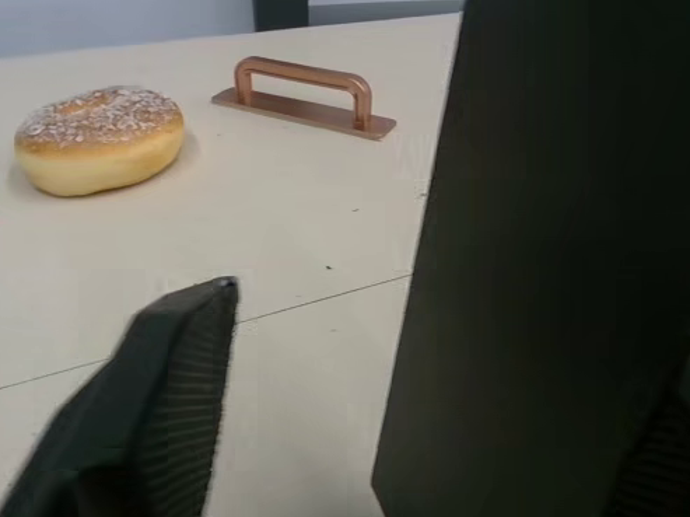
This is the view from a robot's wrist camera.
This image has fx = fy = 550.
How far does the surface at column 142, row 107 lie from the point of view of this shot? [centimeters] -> 31.2 centimeters
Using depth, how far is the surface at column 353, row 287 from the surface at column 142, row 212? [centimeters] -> 12.3 centimeters
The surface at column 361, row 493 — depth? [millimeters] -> 159 millimeters
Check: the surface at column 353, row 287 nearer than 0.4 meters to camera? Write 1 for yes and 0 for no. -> 1
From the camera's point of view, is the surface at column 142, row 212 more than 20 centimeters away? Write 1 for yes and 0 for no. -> 1
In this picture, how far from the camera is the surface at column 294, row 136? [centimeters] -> 35.7 centimeters
